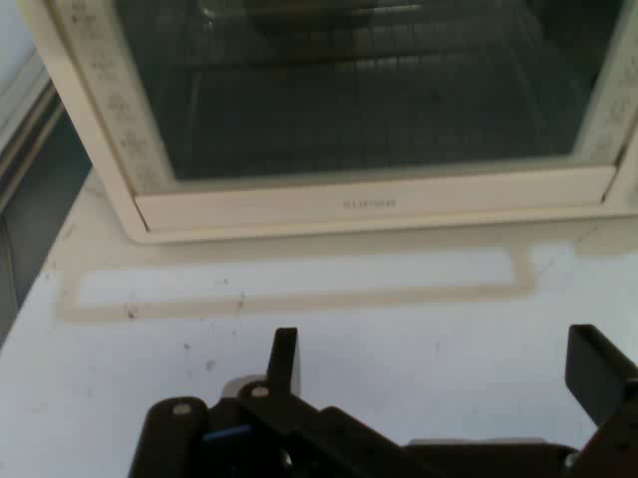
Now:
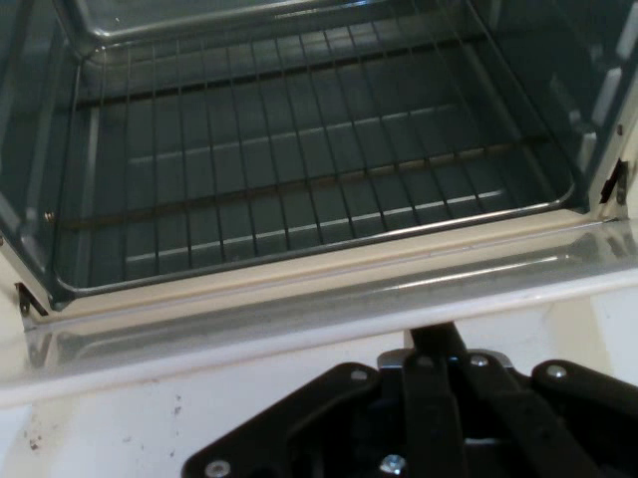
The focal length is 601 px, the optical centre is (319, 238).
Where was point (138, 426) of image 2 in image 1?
[210, 312]
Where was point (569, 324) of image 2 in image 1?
[563, 279]
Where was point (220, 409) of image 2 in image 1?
[273, 308]
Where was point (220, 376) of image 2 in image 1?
[276, 285]
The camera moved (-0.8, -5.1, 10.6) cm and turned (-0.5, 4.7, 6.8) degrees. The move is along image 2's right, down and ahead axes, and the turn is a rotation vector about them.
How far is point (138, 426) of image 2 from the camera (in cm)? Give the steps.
Match in image 1: (210, 312)
Lens distortion: small
Corrected for the turn = (210, 312) rotated by (0.5, -4.7, -6.8) degrees = (168, 324)
Parallax in y = 324 - 426 = -102 px
Pixels from centre = 324 - 238 = 86 px
Depth = (focal length * move down - pixels from centre * move ahead) / parallax = (601 * (-5.1) - 86 * 10.6) / (-102) = (-3065.1 - 911.6) / (-102) = -3976.7 / (-102) = 39.0 cm
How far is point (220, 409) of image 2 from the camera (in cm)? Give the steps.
Match in image 1: (273, 308)
Lens distortion: small
Corrected for the turn = (273, 308) rotated by (0.5, -4.7, -6.8) degrees = (232, 311)
Parallax in y = 311 - 409 = -98 px
Pixels from centre = 311 - 238 = 73 px
Depth = (focal length * move down - pixels from centre * move ahead) / parallax = (601 * (-5.1) - 73 * 10.6) / (-98) = (-3065.1 - 773.8) / (-98) = -3838.9 / (-98) = 39.2 cm
